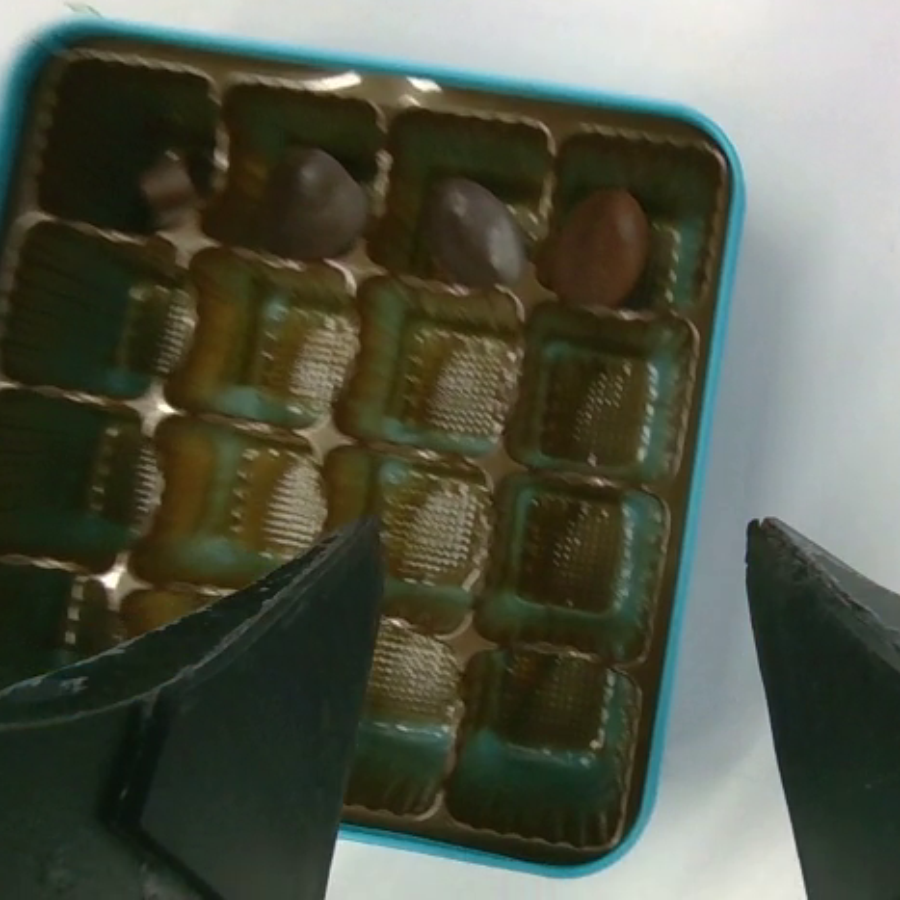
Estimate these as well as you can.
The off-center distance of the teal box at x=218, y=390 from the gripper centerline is 3.8 inches to the left.
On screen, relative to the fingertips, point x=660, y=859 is lower.
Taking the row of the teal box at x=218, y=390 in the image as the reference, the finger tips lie below it.
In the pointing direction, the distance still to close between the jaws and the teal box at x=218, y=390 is 3.0 inches.
